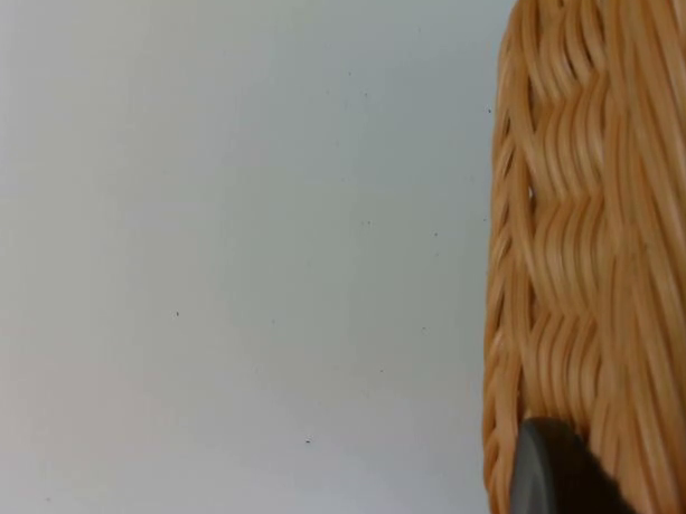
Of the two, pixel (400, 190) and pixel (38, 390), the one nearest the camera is pixel (38, 390).
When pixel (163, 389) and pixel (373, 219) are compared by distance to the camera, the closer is pixel (163, 389).
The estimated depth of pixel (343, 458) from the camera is 26.7 centimeters.
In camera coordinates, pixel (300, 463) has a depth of 26.1 centimeters.
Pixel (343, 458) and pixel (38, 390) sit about 11.3 centimeters from each other.
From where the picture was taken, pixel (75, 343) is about 23.7 centimeters away.
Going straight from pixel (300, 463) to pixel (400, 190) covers 11.8 centimeters.
